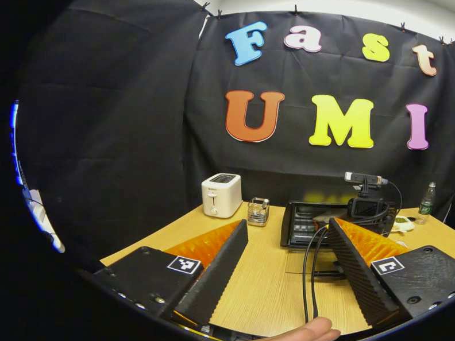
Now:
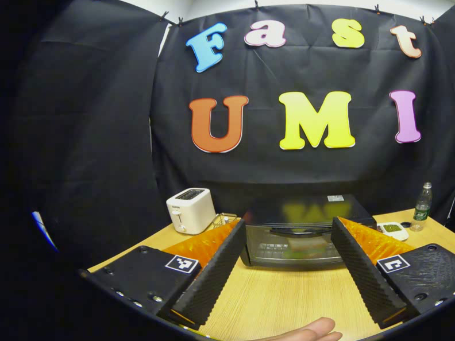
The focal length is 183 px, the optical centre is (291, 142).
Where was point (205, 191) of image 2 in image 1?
[237, 177]
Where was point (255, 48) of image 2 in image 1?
[293, 50]
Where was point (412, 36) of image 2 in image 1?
[431, 55]
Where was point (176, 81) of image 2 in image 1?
[213, 70]
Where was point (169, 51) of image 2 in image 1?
[207, 41]
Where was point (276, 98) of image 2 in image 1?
[309, 98]
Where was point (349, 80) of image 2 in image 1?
[373, 90]
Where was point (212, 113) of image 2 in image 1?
[249, 105]
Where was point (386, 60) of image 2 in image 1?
[406, 75]
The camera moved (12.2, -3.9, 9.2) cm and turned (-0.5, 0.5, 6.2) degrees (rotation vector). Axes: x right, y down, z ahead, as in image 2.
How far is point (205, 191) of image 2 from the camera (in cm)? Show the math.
Match in image 1: (237, 177)
Lens distortion: too large to triangulate
Depth ≈ 64.9 cm
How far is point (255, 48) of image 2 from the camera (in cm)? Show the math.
Match in image 1: (293, 50)
Lens distortion: too large to triangulate
Depth ≈ 78.7 cm
